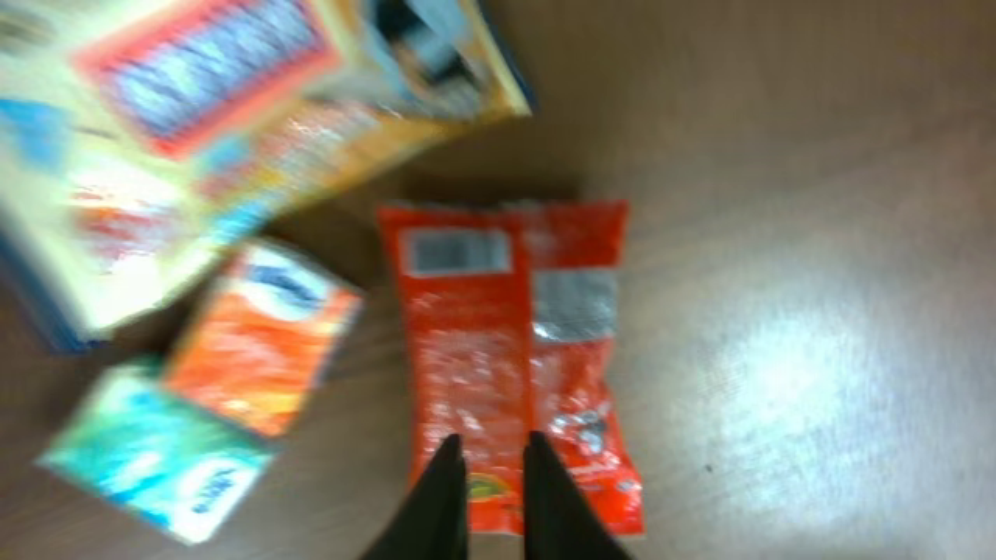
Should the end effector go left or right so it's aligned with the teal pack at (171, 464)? Left
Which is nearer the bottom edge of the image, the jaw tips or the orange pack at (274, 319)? The jaw tips
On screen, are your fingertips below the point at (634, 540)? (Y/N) N
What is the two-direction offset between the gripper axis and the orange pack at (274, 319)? 95 mm left / 37 mm down
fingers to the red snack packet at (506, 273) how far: 125 mm
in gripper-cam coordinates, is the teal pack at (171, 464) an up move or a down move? Down
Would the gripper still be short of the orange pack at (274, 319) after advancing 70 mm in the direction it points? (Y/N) Y
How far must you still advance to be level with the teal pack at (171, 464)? 87 mm
